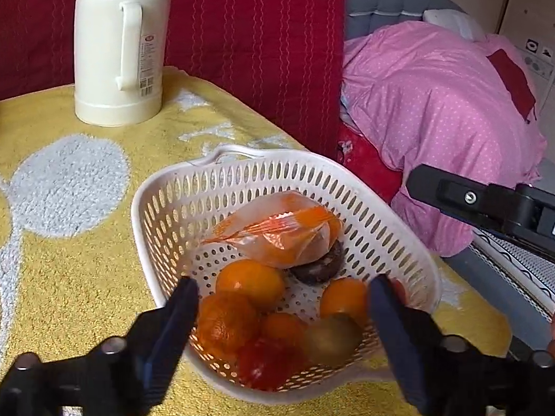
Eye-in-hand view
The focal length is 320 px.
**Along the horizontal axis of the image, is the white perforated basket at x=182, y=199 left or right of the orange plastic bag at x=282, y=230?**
left

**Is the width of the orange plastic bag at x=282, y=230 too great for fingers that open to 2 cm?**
Yes

